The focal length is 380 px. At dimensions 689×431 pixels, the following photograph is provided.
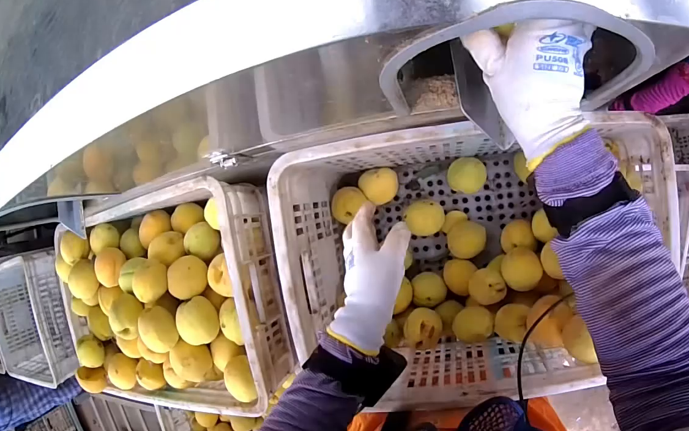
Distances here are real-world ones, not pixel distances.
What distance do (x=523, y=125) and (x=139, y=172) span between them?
617 millimetres

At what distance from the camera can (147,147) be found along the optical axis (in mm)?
588

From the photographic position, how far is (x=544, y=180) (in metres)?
0.236

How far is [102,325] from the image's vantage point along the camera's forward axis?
629 millimetres

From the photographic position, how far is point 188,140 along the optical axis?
22.74 inches

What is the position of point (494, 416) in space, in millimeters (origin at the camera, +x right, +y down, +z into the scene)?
(148, 208, 327)

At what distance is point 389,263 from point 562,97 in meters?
0.237

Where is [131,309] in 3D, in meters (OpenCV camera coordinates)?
(-0.363, 0.138, 0.541)

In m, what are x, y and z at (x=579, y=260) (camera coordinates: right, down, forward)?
(0.167, 0.030, 0.230)

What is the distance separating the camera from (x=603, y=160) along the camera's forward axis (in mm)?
214

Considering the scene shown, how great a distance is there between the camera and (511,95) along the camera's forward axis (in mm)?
238

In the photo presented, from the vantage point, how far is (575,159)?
219 mm

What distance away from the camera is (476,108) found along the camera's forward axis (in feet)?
1.075

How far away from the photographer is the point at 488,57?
23.5cm
